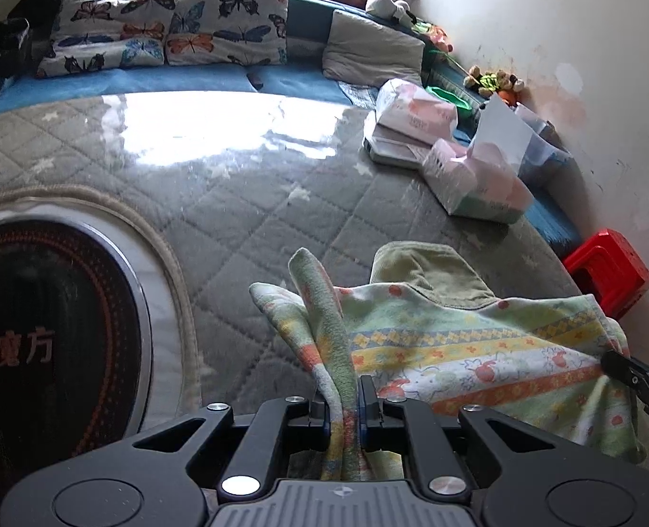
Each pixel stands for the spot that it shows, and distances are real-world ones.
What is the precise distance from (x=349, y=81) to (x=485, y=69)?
0.912 m

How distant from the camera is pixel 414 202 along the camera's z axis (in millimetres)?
373

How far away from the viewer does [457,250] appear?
0.340 m

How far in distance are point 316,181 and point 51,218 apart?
0.244 m

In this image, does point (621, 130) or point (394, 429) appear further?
point (621, 130)

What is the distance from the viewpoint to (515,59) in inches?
62.64

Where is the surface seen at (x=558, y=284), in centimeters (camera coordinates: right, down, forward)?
(29.2, 2.0, 37.4)

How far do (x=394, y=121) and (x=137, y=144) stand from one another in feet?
1.151

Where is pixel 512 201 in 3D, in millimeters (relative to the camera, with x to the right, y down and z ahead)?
(224, -80, 380)

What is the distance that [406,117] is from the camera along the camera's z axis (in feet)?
1.578

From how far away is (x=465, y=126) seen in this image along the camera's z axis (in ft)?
5.536

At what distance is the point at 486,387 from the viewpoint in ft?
0.611

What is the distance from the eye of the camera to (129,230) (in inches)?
9.23

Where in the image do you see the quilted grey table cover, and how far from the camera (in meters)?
(256,212), 0.283 meters

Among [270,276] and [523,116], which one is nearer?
[270,276]

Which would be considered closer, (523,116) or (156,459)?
(156,459)

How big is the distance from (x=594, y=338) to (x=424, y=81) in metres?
2.149

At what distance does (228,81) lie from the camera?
1252 mm
